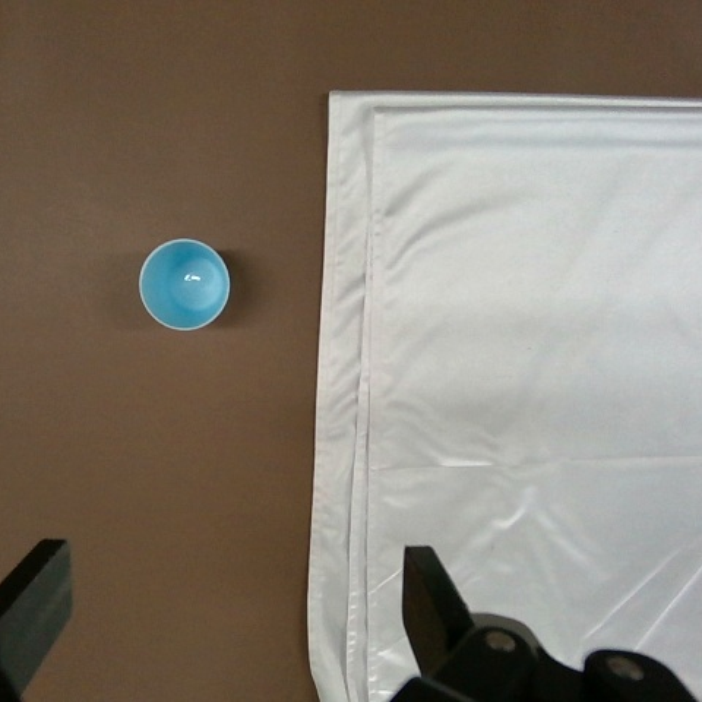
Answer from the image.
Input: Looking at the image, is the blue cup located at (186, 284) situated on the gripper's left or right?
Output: Left
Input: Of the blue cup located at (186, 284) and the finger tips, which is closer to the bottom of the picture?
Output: The finger tips
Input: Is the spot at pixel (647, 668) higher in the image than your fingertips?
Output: No
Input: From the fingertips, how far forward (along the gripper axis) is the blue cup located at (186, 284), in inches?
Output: Approx. 15.4 inches
